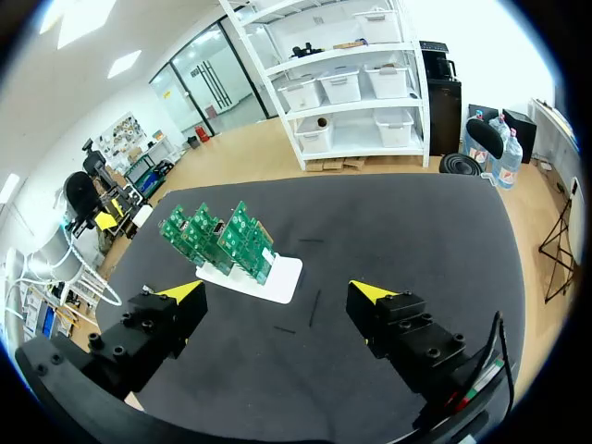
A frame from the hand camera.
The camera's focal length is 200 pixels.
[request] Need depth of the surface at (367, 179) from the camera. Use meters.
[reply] 0.390 meters.
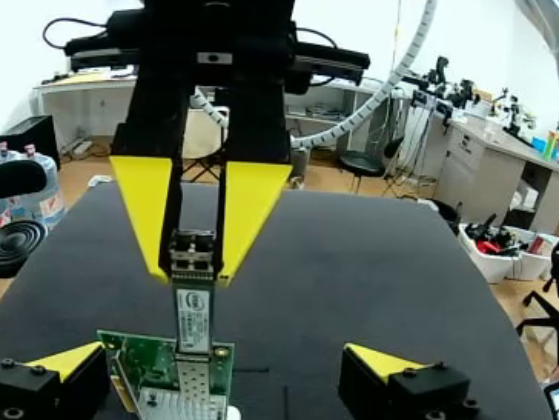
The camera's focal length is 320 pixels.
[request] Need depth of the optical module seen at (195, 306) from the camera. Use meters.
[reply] 0.106 meters.
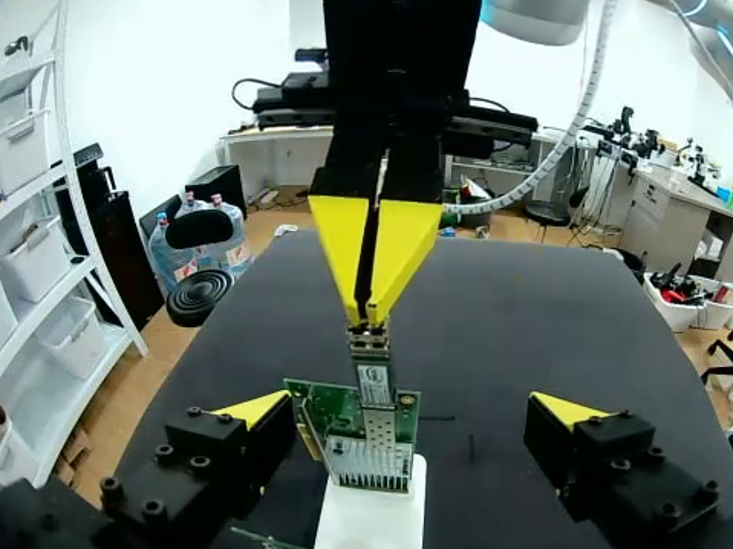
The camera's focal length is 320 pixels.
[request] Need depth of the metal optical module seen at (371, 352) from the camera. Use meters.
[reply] 0.113 meters.
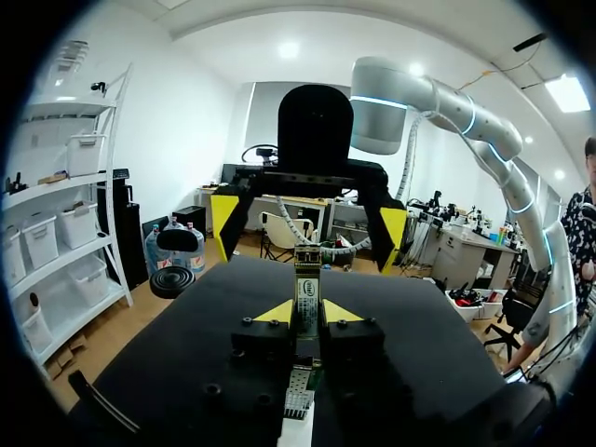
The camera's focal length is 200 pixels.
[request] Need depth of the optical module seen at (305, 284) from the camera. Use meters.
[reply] 0.106 meters.
